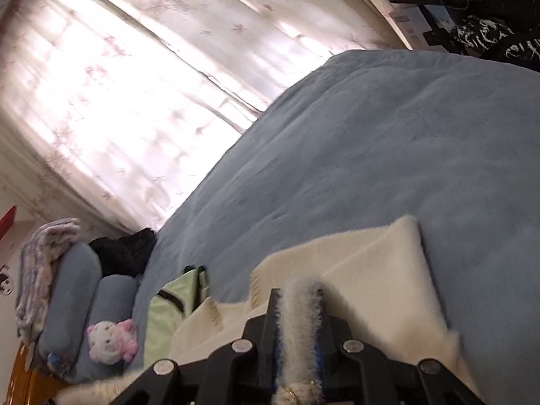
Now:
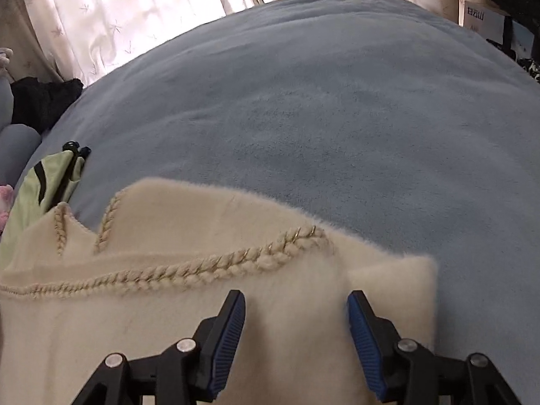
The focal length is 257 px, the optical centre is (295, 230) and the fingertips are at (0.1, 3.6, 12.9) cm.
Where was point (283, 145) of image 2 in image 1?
[330, 207]
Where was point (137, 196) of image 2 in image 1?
[268, 265]
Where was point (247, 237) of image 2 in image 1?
[333, 254]
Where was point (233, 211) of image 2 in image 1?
[321, 247]
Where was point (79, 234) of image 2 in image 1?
[230, 309]
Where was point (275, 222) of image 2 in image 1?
[341, 240]
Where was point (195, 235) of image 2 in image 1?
[309, 264]
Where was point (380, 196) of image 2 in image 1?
[384, 204]
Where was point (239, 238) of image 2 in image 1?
[329, 254]
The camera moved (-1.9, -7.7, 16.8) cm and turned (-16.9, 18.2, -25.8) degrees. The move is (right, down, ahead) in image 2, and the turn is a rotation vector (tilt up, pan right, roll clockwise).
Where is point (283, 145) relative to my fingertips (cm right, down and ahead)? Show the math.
In image 1: (330, 207)
Lens distortion: too large to triangulate
Depth ≈ 21.7 cm
Right of the camera ≈ -1.1 cm
Down from the camera ≈ -7.4 cm
From the fingertips = (right, down, depth) − fingertips = (-1.1, -7.4, 21.7) − (0.1, 3.6, 12.9) = (-1.2, -11.0, 8.8) cm
Is that point where the fingertips would close? no
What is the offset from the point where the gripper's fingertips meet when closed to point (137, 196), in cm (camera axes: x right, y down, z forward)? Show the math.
In image 1: (268, 265)
Lens distortion: too large to triangulate
Depth ≈ 19.0 cm
Right of the camera ≈ -13.6 cm
Down from the camera ≈ -2.9 cm
From the fingertips = (right, down, depth) − fingertips = (-13.6, -2.9, 19.0) − (0.1, 3.6, 12.9) = (-13.7, -6.5, 6.1) cm
Is that point where the fingertips would close? no
